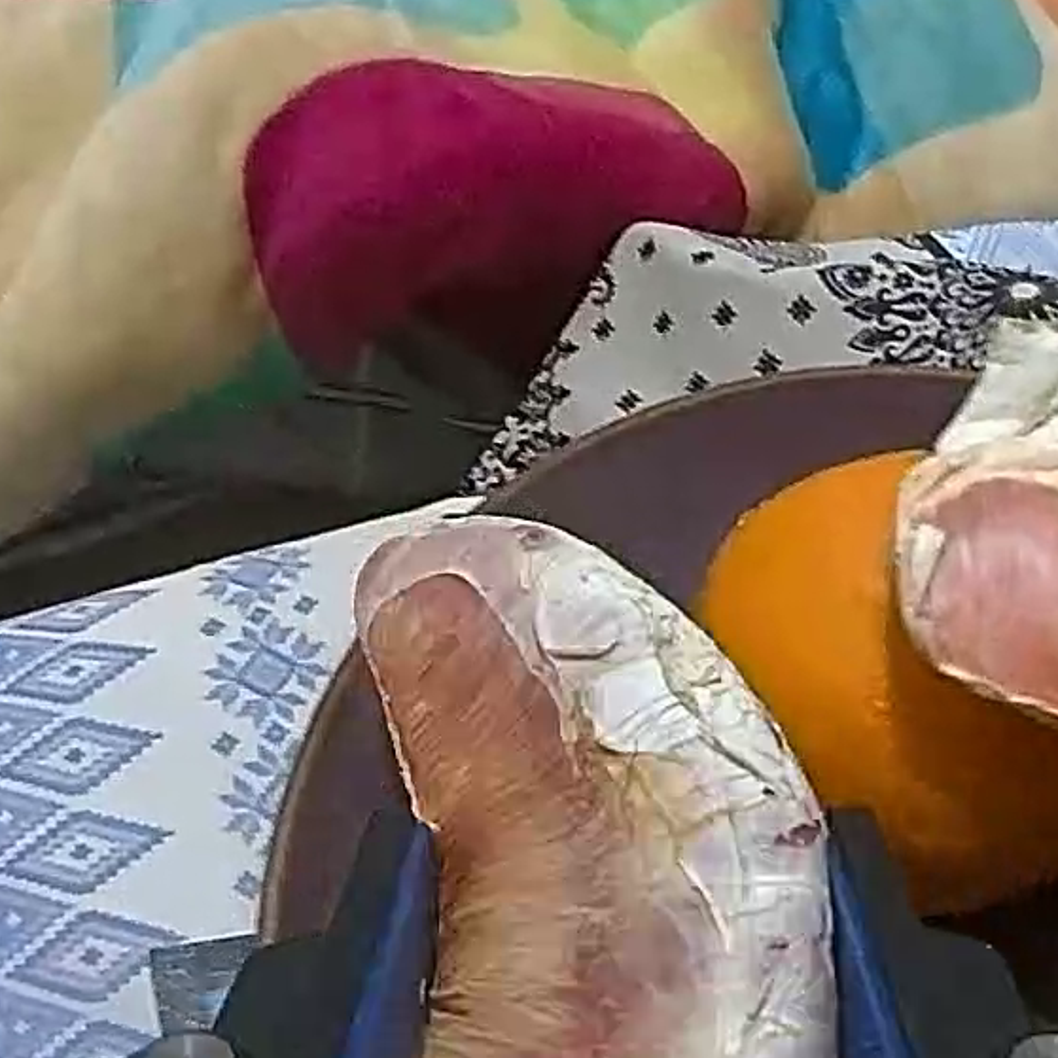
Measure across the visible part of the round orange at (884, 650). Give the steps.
Real size ≈ 6.0 cm
Edges: (776, 495), (1047, 883)
Size in the image = sqrt((1047 - 776)^2 + (883 - 495)^2) = 473 px
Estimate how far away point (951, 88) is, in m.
0.406
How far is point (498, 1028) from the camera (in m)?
0.107
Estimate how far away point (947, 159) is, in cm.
39.9
